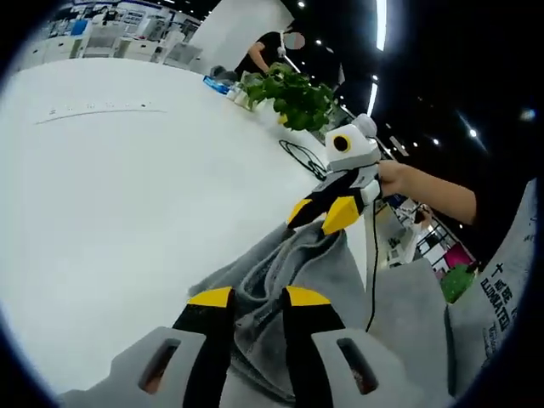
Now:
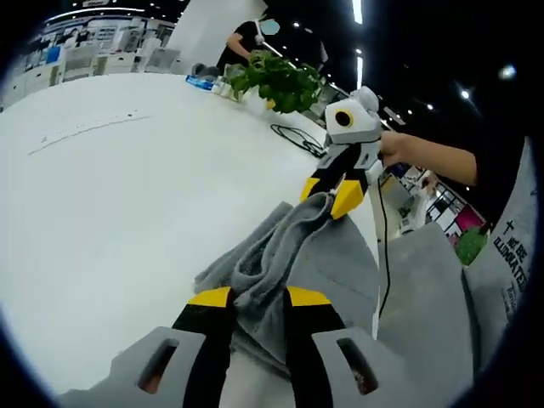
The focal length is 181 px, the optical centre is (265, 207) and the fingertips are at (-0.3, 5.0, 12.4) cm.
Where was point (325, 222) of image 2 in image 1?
[324, 251]
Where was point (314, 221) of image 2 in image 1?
[314, 248]
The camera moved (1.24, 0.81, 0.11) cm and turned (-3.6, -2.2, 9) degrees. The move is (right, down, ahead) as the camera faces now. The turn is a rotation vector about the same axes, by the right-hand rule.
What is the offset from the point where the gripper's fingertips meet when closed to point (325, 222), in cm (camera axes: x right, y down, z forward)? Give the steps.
Same point in image 1: (324, 251)
Lens distortion: too large to triangulate
Estimated depth ≈ 18.2 cm
Right of the camera ≈ 6.2 cm
Down from the camera ≈ 1.6 cm
From the fingertips = (right, down, depth) - fingertips = (6.2, 1.6, 18.2) - (-0.3, 5.0, 12.4) = (6.5, -3.4, 5.8) cm
If I closed now, would that point be between the fingertips? no
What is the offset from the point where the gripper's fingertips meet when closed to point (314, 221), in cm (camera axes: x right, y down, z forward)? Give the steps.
Same point in image 1: (314, 248)
Lens distortion: too large to triangulate
Estimated depth ≈ 17.6 cm
Right of the camera = (x - centre x) × depth / focal length = (314 - 265) × 17.6 / 181 = 4.8 cm
Down from the camera = (y - centre y) × depth / focal length = (221 - 207) × 17.6 / 181 = 1.4 cm
From the fingertips = (right, down, depth) - fingertips = (4.8, 1.4, 17.6) - (-0.3, 5.0, 12.4) = (5.1, -3.6, 5.2) cm
If I closed now, would that point be between the fingertips? no
